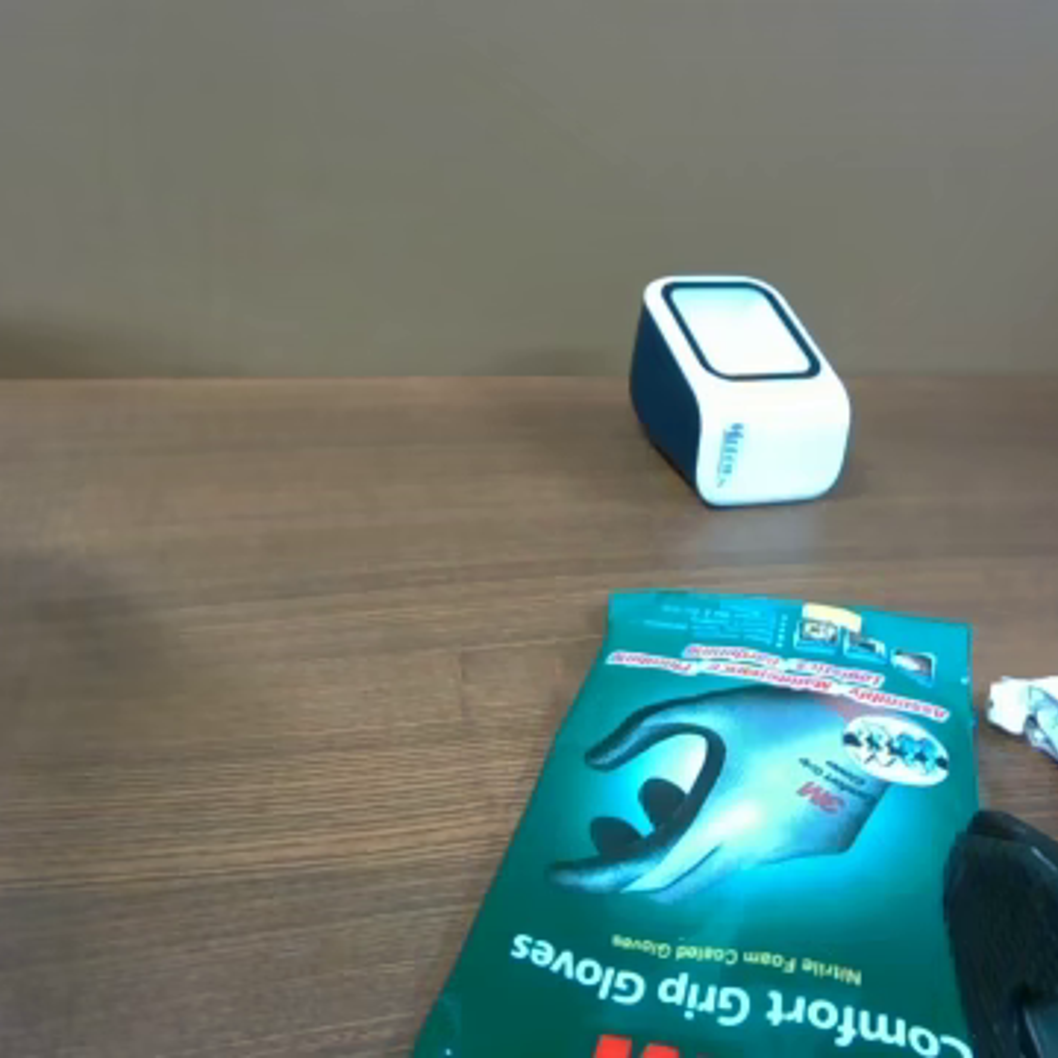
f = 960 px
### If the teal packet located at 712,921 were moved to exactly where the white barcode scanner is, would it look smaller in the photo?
yes

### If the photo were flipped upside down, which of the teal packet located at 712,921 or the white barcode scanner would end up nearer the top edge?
the teal packet

